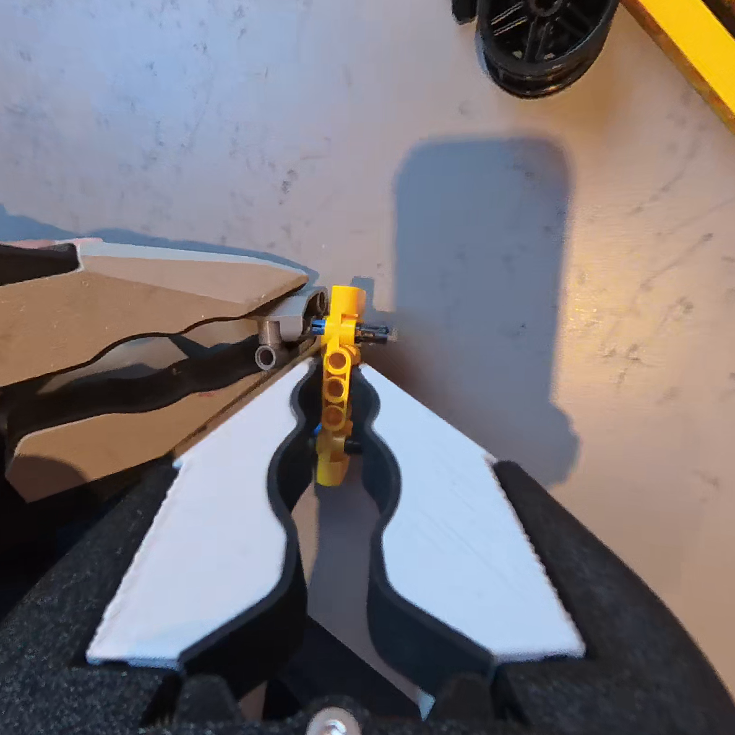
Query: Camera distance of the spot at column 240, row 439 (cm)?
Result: Roughly 10.0cm from the viewpoint.
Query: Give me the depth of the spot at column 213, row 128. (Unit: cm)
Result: Around 17.2cm.
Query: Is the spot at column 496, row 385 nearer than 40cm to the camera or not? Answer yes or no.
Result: Yes.
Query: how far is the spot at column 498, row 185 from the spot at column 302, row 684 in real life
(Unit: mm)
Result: Estimated: 199mm.
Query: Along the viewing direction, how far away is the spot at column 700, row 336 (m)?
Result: I'd say 0.143m.
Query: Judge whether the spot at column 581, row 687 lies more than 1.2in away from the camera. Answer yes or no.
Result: Yes.
